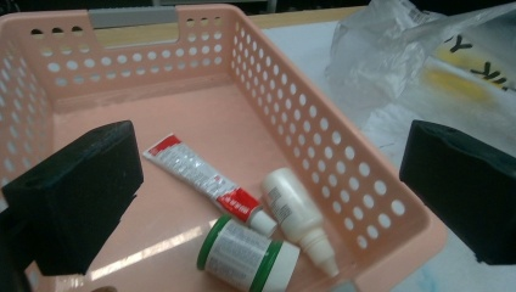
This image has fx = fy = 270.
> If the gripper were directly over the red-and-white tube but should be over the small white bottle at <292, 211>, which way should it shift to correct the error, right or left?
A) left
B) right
B
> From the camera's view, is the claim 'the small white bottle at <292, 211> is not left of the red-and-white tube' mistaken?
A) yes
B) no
B
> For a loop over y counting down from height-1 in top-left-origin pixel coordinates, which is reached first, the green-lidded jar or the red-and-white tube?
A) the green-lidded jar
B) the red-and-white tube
A
